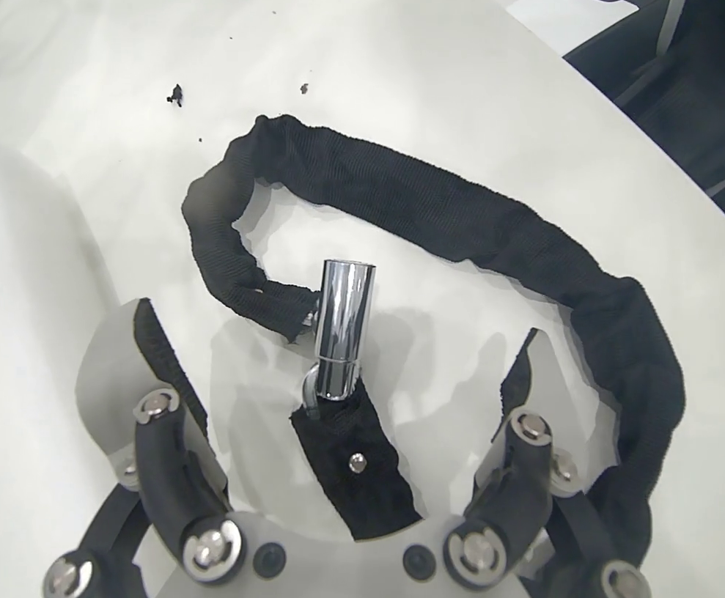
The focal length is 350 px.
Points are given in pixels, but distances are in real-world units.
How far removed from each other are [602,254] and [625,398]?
0.07 meters

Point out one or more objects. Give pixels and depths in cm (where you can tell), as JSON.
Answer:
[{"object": "chrome lock cylinder", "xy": [341, 321], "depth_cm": 11.1}, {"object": "chain", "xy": [485, 228]}]

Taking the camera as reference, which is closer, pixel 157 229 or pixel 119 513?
pixel 119 513

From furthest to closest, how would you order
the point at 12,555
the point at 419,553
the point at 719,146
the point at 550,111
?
1. the point at 719,146
2. the point at 550,111
3. the point at 12,555
4. the point at 419,553

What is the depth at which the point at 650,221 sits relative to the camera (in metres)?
0.16

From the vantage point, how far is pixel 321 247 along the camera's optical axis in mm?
166

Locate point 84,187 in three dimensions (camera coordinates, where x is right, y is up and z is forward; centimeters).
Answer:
(-15.4, 6.2, 18.5)

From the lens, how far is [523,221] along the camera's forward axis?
13.6 cm

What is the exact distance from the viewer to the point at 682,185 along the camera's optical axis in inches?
6.49

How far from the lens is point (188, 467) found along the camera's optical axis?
0.236ft

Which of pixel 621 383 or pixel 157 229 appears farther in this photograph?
pixel 157 229

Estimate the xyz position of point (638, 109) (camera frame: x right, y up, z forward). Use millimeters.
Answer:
(380, 261, 483)

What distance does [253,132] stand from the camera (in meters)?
0.16

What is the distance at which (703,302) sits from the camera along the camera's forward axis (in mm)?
150

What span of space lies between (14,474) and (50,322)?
0.189ft

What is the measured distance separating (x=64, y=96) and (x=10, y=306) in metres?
0.15

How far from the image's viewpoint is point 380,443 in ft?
0.42

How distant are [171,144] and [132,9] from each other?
12.3 centimetres
